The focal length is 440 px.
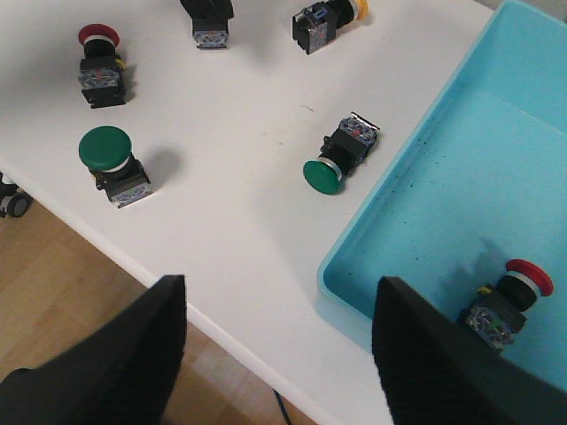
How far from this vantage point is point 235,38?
1.575 feet

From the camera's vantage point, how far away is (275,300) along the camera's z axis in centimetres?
36.4

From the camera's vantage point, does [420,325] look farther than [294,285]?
No

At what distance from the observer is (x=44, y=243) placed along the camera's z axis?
1.140 metres

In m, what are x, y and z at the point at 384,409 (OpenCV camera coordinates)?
(0.079, 0.159, 0.338)

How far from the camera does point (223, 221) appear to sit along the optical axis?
0.390 meters

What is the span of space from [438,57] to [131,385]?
49.4 centimetres

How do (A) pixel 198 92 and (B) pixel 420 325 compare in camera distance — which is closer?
(B) pixel 420 325

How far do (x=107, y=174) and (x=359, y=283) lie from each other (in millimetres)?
222

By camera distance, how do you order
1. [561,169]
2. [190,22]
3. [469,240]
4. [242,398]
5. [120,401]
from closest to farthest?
[120,401] < [469,240] < [561,169] < [190,22] < [242,398]

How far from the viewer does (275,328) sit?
355mm

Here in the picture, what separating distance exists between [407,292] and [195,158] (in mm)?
337

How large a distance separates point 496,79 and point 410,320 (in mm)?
423

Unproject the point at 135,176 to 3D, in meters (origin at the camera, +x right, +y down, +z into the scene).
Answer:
(-0.120, -0.021, 0.363)

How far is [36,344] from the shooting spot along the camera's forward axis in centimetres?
104.0

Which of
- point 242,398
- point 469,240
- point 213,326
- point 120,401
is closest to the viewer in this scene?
point 120,401

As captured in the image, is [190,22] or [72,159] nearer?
[72,159]

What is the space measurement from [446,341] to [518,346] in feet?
1.092

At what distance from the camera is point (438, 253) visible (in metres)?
0.385

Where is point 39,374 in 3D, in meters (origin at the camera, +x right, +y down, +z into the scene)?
(-0.037, 0.027, 0.068)

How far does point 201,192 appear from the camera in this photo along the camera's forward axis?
0.400 metres

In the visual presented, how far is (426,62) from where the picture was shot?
1.586ft

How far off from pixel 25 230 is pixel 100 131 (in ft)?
3.236
